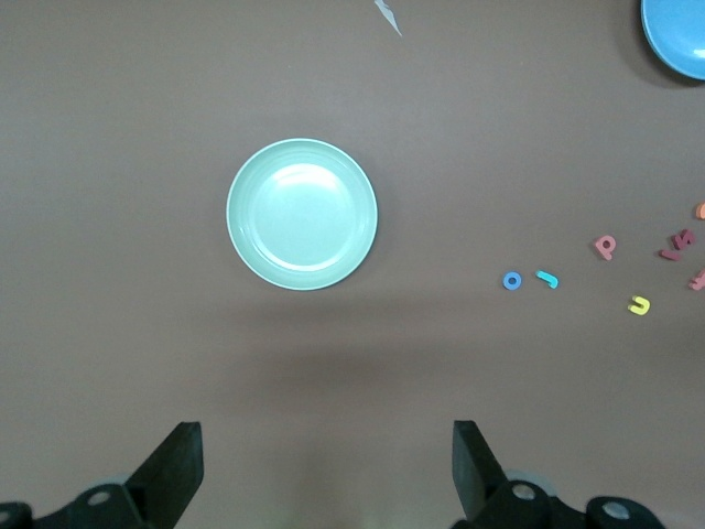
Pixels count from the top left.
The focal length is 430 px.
* **the green plate @ (302, 204) offset from the gripper tips along pointing direction:** 0.42 m
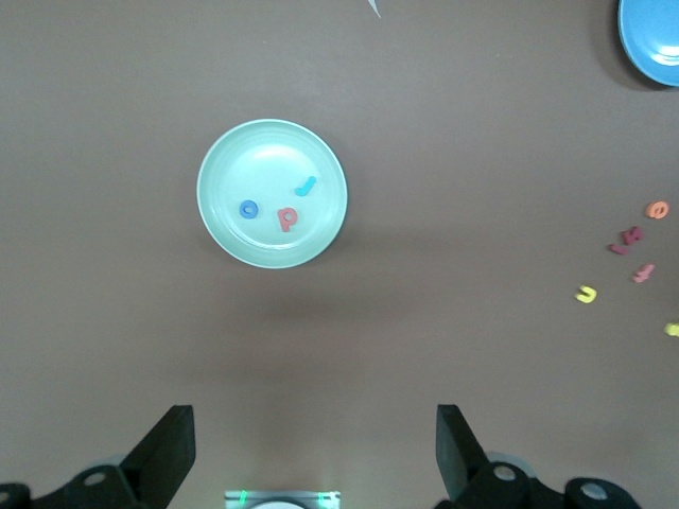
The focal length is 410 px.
* **the green plate @ (272, 185) offset from the gripper tips along pointing direction:** 0.41 m
